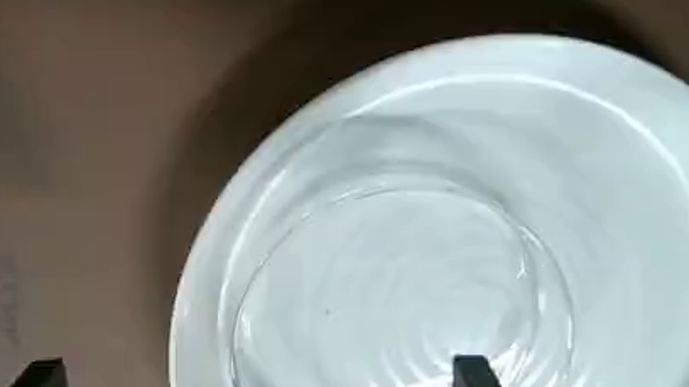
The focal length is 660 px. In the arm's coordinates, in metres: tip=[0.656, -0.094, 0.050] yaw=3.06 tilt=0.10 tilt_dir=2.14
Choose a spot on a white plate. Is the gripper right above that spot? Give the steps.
White plate: pixel (563, 156)
Where the gripper would land: (264, 292)
Error right in the picture ≈ 0.090 m
Error up in the picture ≈ 0.039 m
Picture right, in the arm's axes = (cos(yaw), sin(yaw)) = (cos(3.06), sin(3.06)) = (-0.997, 0.082)
Picture up, in the arm's axes = (-sin(yaw), cos(yaw)) = (-0.082, -0.997)
Move = error right × picture right + error up × picture up = 0.090 × (-0.997, 0.082) + 0.039 × (-0.082, -0.997) = (-0.093, -0.032) m
Goal = tip + move = (0.656, -0.094) + (-0.093, -0.032) = (0.563, -0.126) m
Distance to move = √((-0.093)² + (-0.032)²) = 0.098 m
Lined up (within 0.02 m)? 0.098 ≥ 0.02, so no
